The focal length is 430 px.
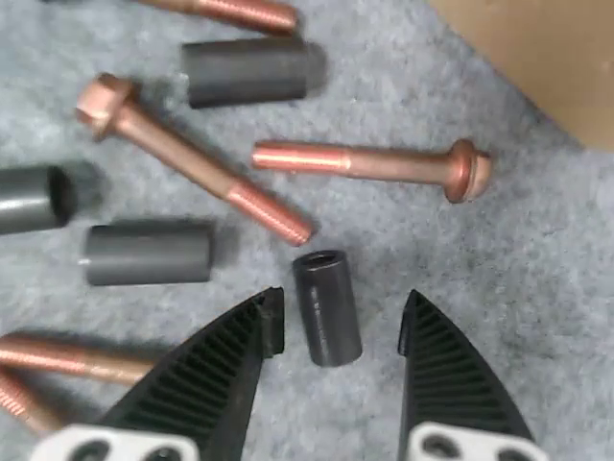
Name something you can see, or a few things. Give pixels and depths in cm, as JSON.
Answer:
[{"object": "sleeve", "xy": [326, 307], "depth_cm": 13.4}, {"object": "copper bolt", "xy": [374, 163], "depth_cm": 13.7}]

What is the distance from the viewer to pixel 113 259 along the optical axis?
12.1 centimetres

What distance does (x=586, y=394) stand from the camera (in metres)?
0.182

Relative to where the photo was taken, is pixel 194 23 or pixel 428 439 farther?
pixel 194 23

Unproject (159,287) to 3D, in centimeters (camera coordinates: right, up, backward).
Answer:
(-5.1, -1.8, -14.0)

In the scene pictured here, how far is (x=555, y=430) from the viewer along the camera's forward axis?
0.183 metres

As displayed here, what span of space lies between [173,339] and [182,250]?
0.123ft

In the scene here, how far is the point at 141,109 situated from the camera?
0.397ft

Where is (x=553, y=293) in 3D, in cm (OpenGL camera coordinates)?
(9.3, -2.4, -17.0)

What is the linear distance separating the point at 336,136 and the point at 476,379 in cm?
8.5

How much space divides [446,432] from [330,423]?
94 mm

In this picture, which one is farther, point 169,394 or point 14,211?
point 14,211

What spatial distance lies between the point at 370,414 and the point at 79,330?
4.18 inches

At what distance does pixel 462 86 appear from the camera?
0.149 m

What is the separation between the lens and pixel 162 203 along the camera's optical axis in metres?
0.136

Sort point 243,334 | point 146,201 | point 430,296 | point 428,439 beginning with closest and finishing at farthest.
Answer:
point 428,439, point 243,334, point 146,201, point 430,296

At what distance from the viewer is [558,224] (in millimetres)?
165

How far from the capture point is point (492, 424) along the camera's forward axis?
0.081 metres
